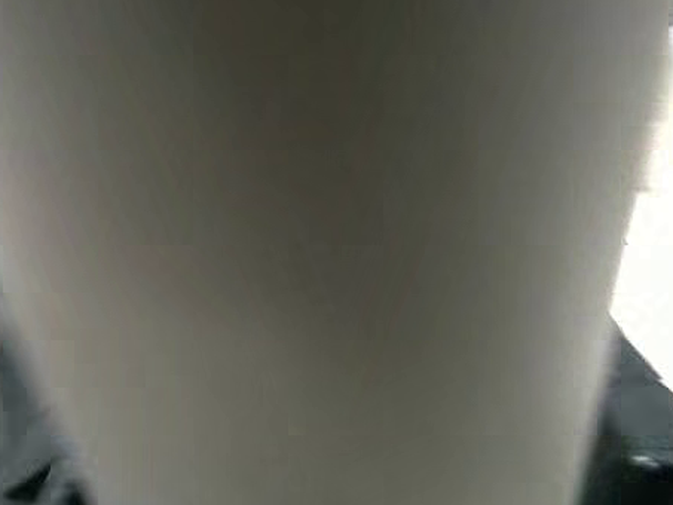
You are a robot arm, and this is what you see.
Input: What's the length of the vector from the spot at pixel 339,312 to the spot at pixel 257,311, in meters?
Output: Around 0.006 m.
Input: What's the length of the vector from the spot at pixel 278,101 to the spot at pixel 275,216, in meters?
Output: Around 0.008 m.
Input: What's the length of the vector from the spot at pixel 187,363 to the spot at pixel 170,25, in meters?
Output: Around 0.028 m.
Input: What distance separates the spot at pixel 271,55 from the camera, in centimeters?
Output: Roughly 3.8 cm.
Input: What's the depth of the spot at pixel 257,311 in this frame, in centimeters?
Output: It's about 4.8 cm away.
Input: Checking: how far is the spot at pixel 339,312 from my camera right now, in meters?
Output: Approximately 0.048 m.
